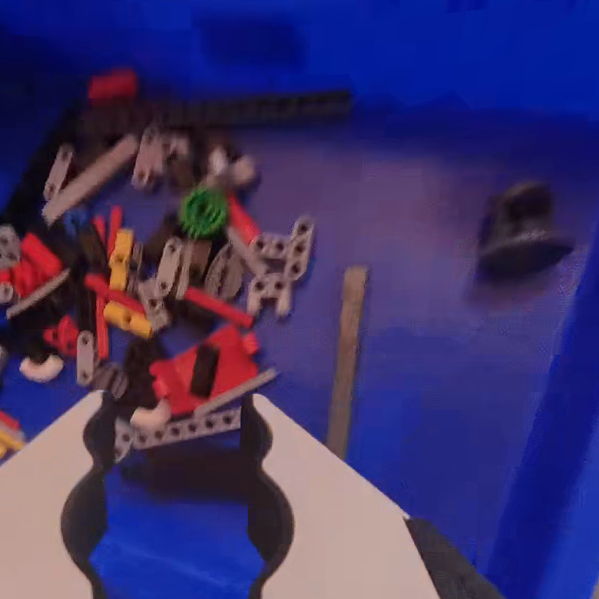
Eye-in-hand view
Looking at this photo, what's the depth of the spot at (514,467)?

0.232 m

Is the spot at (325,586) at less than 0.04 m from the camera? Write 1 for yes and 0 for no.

0

